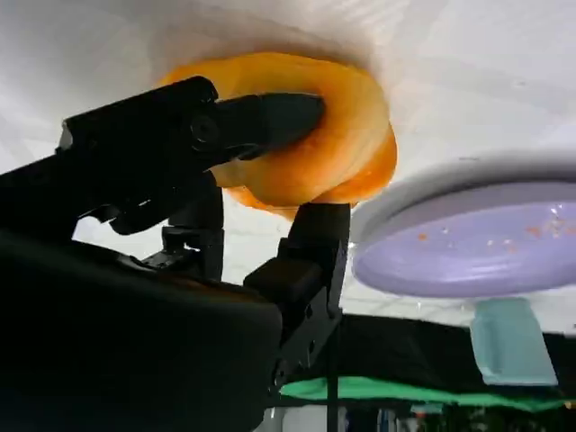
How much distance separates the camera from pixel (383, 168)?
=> ~0.144 metres
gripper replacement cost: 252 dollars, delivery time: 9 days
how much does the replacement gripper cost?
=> the replacement gripper costs 252 dollars.
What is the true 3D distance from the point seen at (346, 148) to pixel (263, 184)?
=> ~0.031 metres
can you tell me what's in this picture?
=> a black robot gripper is over a soft-looking orange and yellow object on a white surface, with a light purple dish beside it.
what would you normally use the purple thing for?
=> it looks like a plate or shallow dish, so it's normally used for holding food.
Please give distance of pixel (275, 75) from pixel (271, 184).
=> ~0.038 metres
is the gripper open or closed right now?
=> at least partly open
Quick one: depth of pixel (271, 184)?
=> ~0.121 metres
